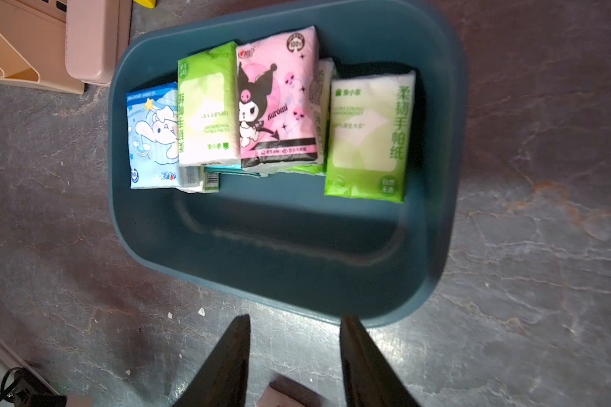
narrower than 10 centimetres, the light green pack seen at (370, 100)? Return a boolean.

True

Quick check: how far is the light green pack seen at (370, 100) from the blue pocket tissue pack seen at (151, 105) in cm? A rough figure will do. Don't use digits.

Sixteen centimetres

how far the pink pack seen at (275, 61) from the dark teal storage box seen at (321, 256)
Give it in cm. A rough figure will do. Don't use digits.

Fourteen centimetres

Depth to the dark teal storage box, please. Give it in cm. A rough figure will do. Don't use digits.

Twenty centimetres

